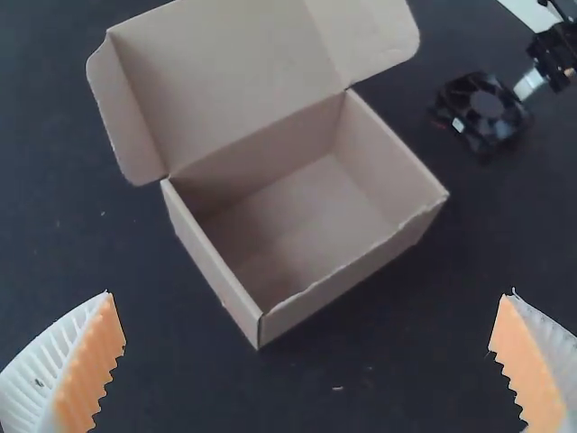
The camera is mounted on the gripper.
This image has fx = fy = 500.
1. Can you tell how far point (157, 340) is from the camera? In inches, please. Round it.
Approximately 15 in.
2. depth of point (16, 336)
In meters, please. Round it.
It's about 0.36 m away.
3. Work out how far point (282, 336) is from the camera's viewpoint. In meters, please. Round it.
I'd say 0.39 m.
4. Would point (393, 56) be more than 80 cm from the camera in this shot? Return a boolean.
False
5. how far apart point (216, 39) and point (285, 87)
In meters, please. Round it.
Just about 0.07 m.
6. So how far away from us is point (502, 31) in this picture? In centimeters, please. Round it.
Somewhere near 63 cm.
